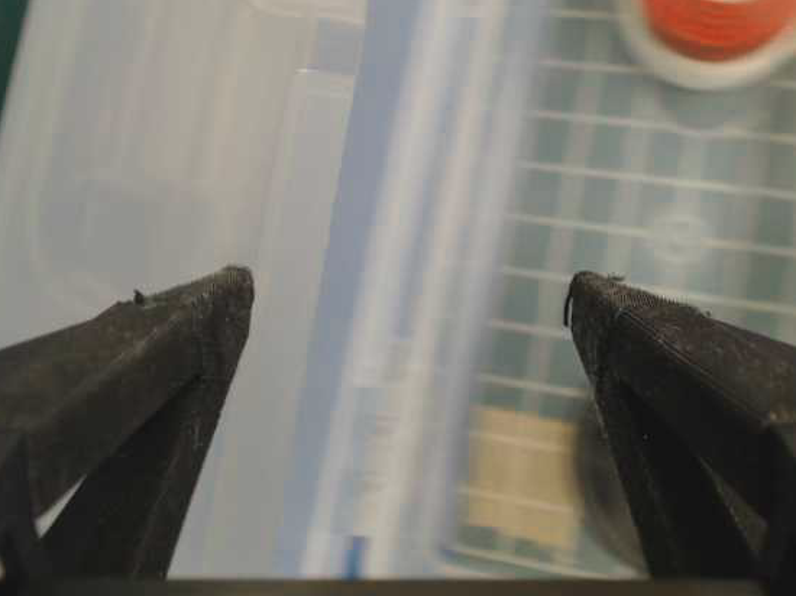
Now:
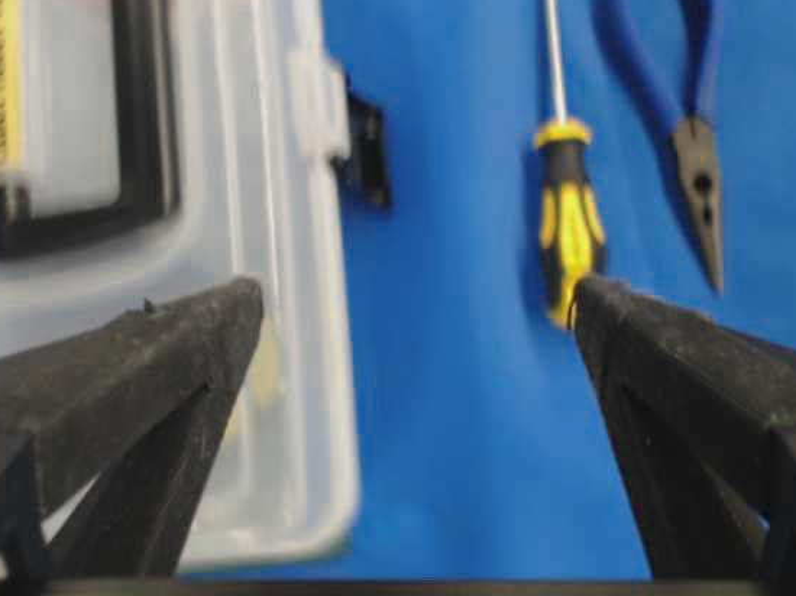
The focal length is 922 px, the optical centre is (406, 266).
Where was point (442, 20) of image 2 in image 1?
out of view
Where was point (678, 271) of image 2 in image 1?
out of view
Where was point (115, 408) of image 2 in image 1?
on the gripper
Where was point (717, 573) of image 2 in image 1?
on the gripper
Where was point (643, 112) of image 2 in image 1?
out of view
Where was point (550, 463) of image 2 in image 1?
out of view
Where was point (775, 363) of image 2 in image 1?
on the gripper
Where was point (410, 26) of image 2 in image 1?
out of view
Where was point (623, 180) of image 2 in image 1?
out of view
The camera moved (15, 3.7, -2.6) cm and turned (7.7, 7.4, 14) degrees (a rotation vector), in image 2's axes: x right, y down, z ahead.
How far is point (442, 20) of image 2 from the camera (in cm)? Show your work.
Match in image 1: out of view, so can't triangulate
Depth by eye ≈ 41.4 cm
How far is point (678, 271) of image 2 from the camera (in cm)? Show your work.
Match in image 1: out of view, so can't triangulate
Depth by eye ≈ 38.5 cm
